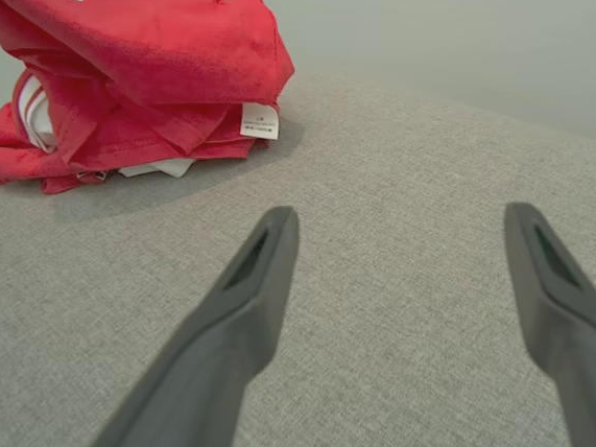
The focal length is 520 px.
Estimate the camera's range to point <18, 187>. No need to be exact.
~16 in
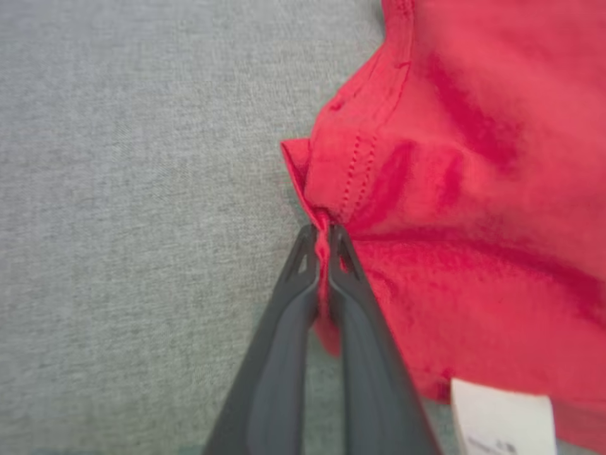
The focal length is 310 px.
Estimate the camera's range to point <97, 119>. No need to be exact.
~5 in
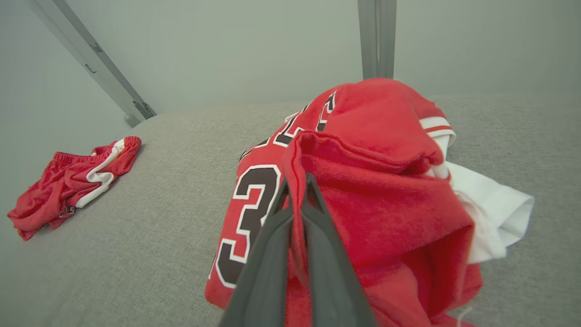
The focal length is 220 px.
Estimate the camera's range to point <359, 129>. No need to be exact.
~5 in
